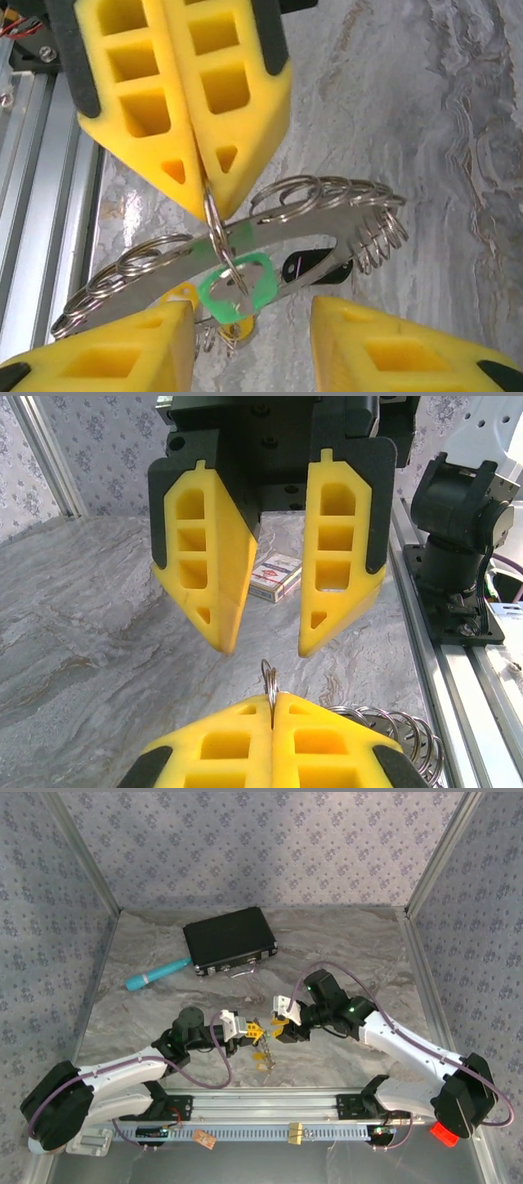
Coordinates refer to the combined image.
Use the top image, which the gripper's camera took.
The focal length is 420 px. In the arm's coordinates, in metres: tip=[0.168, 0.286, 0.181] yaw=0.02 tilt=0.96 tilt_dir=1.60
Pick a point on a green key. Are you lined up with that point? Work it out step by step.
Green key: pixel (239, 286)
Going straight down, the gripper lands at: (257, 367)
Error right in the picture ≈ -0.004 m
Error up in the picture ≈ 0.011 m
Picture right, in the arm's axes = (cos(yaw), sin(yaw)) = (cos(0.02), sin(0.02)) = (1.000, 0.020)
Picture up, in the arm's axes = (-sin(yaw), cos(yaw)) = (-0.020, 1.000)
Move = error right * picture right + error up * picture up = -0.004 * (1.000, 0.020) + 0.011 * (-0.020, 1.000) = (-0.004, 0.011) m
Target = tip + move = (0.168, 0.286) + (-0.004, 0.011) = (0.164, 0.297) m
Length of the move = sqrt((-0.004)^2 + 0.011^2) = 0.012 m
Lined up (within 0.02 m)? 0.012 < 0.02, so yes
